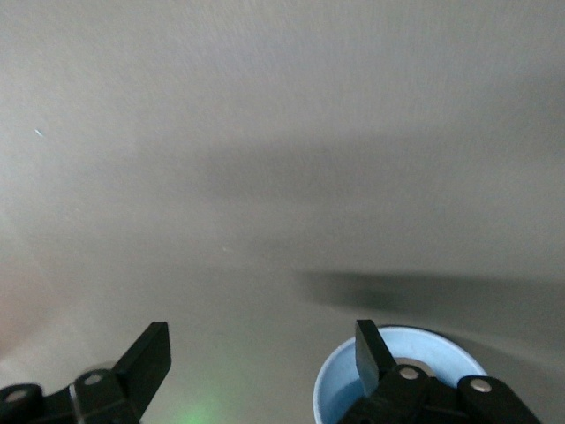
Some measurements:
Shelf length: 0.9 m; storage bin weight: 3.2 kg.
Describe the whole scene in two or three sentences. A wrist or gripper camera looks at a plain, smooth grey surface with soft shadows across it. Two black gripper fingers reach in from the bottom corners, and a light-blue cup sits at the lower right, partly hidden by the right finger. A faint green glow shows on the surface near the bottom.
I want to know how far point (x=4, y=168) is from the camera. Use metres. 0.314 metres
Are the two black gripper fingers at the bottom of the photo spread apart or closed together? Spread apart
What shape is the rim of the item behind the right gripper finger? Round
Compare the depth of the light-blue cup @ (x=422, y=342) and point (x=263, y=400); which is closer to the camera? the light-blue cup @ (x=422, y=342)
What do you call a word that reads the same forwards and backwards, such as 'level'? A word that reads the same in both directions is called a palindrome.
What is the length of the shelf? The shelf is 0.9 m long.
